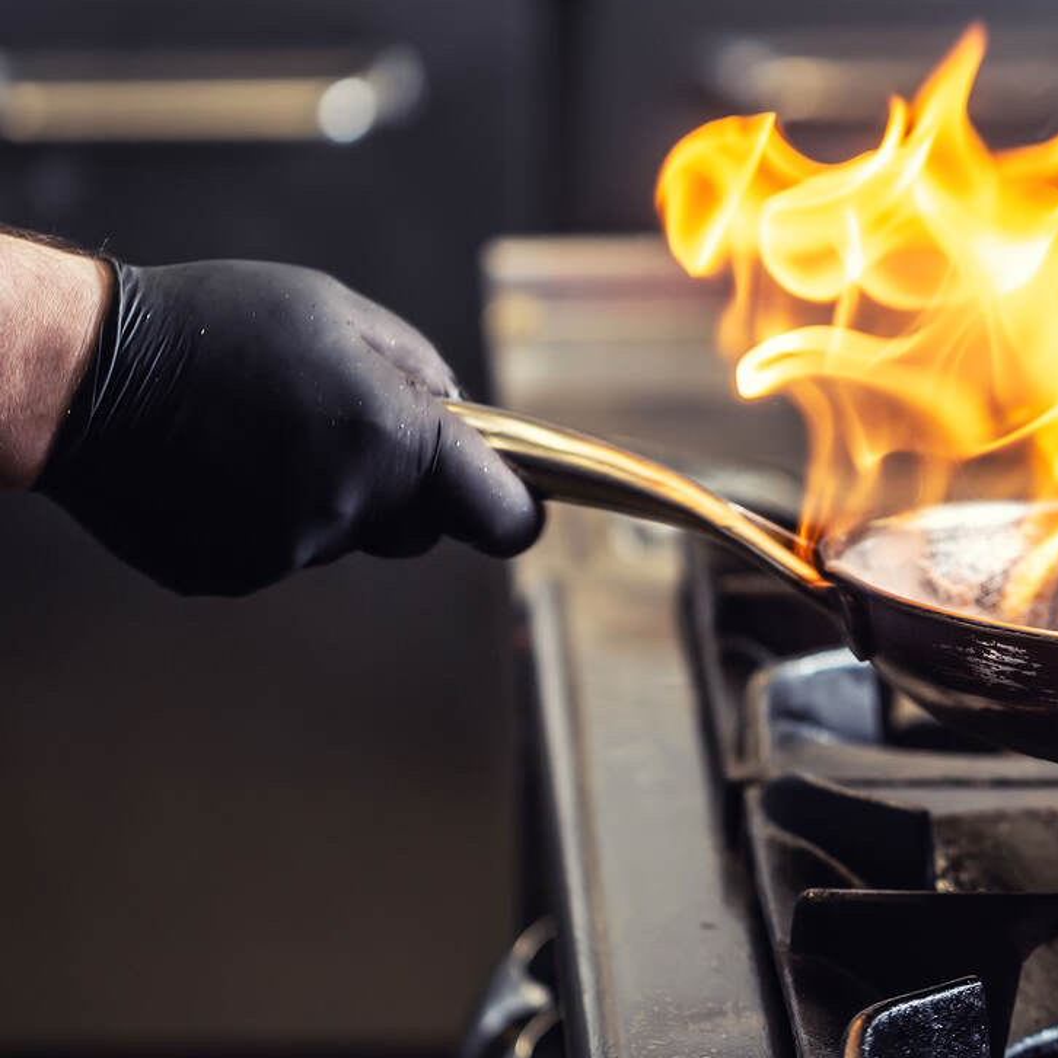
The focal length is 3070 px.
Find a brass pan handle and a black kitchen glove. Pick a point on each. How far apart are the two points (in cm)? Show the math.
Brass pan handle: pixel (636, 490), depth ≈ 112.1 cm
Black kitchen glove: pixel (271, 432), depth ≈ 110.5 cm
Difference across the image ≈ 13.1 cm
Depth difference = 112.1 - 110.5 = 1.6 cm
Distance = √(difference across the image² + depth difference²) = √(13.1² + 1.6²) = 13.2 cm
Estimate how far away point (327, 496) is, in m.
1.112
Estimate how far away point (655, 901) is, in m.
1.076
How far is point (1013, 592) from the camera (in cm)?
121.3
